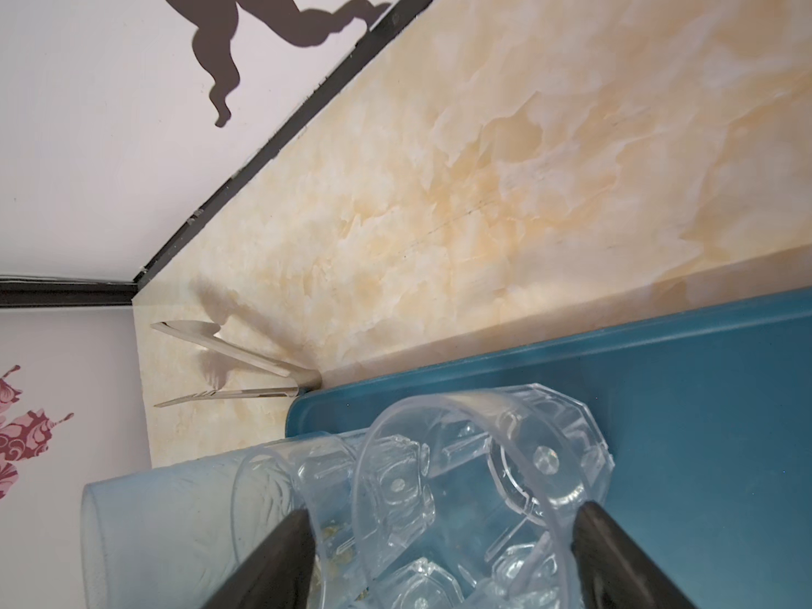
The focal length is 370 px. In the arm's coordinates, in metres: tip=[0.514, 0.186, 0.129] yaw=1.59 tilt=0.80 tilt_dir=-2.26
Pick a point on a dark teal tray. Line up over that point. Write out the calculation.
Dark teal tray: at (789, 416)
Going straight down, the gripper lands at: (573, 441)
Error right in the image: about 0.074 m
Error up in the image: about 0.020 m
Image right, in the arm's axes = (cos(yaw), sin(yaw)) = (cos(1.59), sin(1.59)) = (-0.019, 1.000)
Image up, in the arm's axes = (-sin(yaw), cos(yaw)) = (-1.000, -0.019)
Move = error right * image right + error up * image up = 0.074 * (-0.019, 1.000) + 0.020 * (-1.000, -0.019) = (-0.021, 0.074) m
New position = tip + move = (0.514, 0.186) + (-0.021, 0.074) = (0.493, 0.260) m
Distance to move = sqrt((-0.021)^2 + 0.074^2) = 0.077 m
Lined up to begin with (within 0.02 m)? 0.077 >= 0.02, so no
